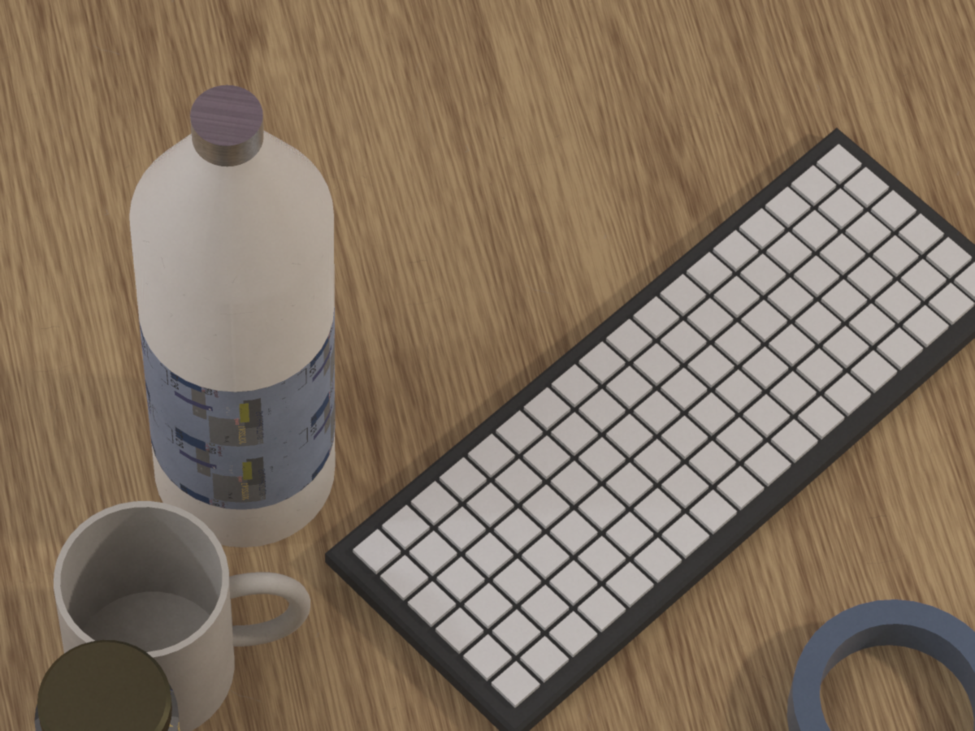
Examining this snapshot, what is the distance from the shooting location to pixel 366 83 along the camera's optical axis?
1859mm

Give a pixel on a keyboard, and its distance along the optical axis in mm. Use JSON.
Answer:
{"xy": [667, 434], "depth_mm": 1744}

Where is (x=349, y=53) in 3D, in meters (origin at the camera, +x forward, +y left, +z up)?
(1.868, 0.072, 0.163)

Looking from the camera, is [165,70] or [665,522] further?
[165,70]

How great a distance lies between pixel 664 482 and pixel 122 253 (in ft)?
0.987

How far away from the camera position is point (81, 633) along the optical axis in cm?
159.8

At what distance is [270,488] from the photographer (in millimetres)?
1677

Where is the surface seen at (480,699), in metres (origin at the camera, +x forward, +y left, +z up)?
(1.676, 0.003, -0.157)

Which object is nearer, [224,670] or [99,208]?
[224,670]

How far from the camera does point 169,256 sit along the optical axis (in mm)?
1519

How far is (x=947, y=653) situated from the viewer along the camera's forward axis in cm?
169.6

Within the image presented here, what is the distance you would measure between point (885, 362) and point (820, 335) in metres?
0.035

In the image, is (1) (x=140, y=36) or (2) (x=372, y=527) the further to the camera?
(1) (x=140, y=36)

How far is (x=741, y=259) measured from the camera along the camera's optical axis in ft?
5.888

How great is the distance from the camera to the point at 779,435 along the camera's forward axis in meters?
1.746

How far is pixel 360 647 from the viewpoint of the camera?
170.1cm

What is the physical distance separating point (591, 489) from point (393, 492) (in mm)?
97

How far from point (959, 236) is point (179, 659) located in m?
0.472
